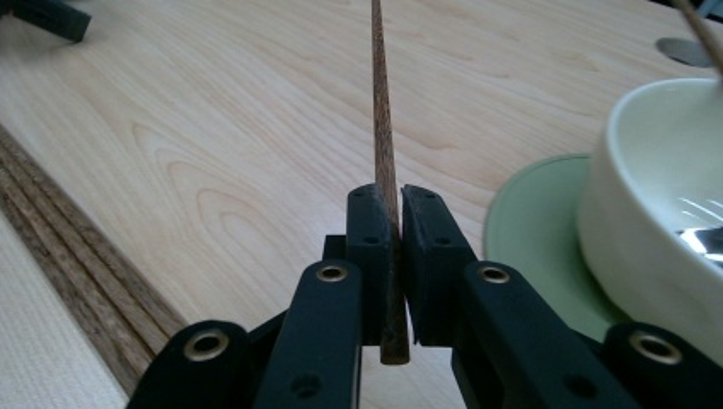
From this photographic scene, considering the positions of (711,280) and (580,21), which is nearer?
(711,280)

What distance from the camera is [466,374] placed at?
0.232ft

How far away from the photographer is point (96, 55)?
0.910ft

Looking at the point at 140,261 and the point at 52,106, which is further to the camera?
the point at 52,106

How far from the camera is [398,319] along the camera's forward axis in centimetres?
8.8

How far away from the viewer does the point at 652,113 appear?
6.22 inches

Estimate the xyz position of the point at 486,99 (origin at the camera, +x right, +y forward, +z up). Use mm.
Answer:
(89, 260, 74)

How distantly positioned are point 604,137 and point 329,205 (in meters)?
0.12

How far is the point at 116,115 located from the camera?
9.28 inches

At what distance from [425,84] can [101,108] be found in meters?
0.22

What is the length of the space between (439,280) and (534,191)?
149 millimetres

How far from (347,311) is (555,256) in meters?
0.15

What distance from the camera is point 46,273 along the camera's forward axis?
164 mm

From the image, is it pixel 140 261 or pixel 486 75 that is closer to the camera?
pixel 140 261

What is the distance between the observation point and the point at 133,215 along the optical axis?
0.615 feet

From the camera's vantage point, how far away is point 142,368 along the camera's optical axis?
0.458 feet

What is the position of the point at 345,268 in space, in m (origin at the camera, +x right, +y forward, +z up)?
(-0.003, 0.073, -0.013)
